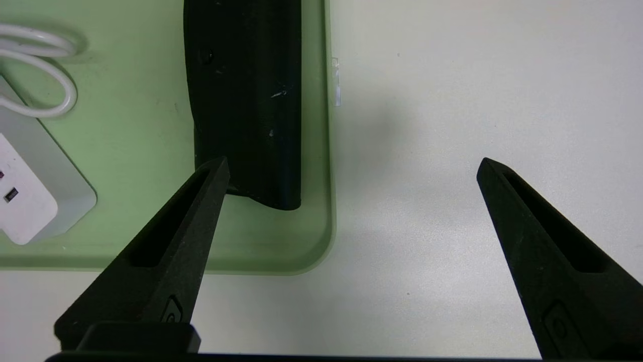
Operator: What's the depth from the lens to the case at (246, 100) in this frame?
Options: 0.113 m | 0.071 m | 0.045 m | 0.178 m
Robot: 0.178 m
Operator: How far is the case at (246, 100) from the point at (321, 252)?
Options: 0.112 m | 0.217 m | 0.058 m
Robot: 0.112 m
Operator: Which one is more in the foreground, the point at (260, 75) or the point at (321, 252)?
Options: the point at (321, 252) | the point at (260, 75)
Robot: the point at (260, 75)
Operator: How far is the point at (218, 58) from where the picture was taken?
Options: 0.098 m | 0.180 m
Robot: 0.180 m
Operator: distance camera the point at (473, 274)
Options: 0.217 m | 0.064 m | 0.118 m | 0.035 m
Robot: 0.217 m
